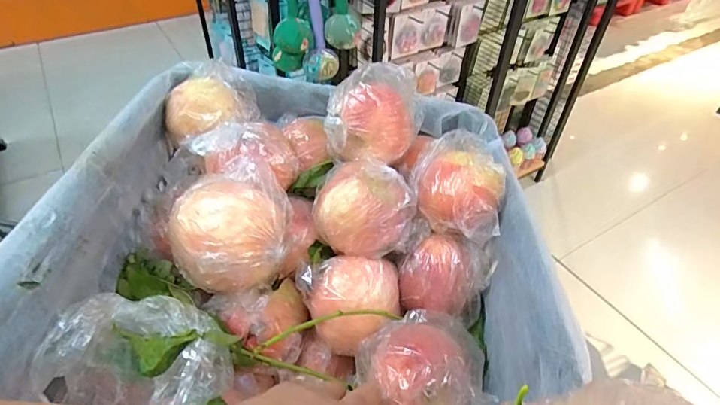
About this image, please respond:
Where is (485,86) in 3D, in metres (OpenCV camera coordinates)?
(0.470, -0.430, 1.593)

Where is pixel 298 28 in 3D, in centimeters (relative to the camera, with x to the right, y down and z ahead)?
(-13.5, -38.2, 94.1)

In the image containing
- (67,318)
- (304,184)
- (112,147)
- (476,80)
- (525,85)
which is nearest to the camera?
(67,318)

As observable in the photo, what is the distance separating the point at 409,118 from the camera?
410 mm

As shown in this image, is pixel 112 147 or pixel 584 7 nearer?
pixel 112 147

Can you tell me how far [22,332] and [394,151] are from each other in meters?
0.301

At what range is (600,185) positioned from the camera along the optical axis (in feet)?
7.198

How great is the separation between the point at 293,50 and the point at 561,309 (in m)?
0.864

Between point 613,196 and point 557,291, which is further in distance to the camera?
point 613,196

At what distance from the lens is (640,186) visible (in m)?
2.172

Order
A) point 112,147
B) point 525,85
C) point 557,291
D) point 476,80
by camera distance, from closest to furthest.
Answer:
1. point 557,291
2. point 112,147
3. point 476,80
4. point 525,85

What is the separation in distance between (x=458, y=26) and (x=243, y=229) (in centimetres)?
123.8

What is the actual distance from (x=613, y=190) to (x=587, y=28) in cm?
85.6

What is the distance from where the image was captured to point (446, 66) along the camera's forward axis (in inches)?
58.38

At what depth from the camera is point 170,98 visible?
0.408m

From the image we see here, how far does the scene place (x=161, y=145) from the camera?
41.8cm

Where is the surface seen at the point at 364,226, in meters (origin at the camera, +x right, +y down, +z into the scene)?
(0.003, 0.019, 0.350)

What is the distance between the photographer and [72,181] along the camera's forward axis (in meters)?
0.306

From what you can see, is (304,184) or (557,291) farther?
(304,184)

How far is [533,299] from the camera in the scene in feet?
0.969

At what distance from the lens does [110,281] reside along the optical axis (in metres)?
0.341

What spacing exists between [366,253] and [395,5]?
936 millimetres

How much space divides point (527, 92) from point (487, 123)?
1.525m
